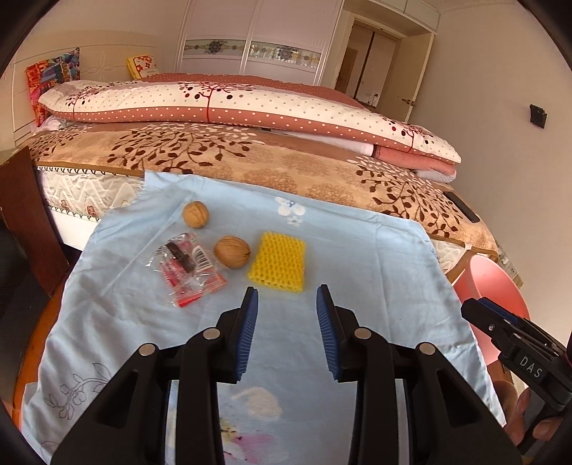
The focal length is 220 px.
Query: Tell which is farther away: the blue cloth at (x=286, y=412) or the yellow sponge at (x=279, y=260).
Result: The yellow sponge.
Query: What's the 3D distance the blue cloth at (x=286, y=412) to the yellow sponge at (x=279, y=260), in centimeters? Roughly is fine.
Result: 16 cm.
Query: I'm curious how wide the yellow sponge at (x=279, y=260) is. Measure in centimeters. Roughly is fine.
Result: 5 cm.
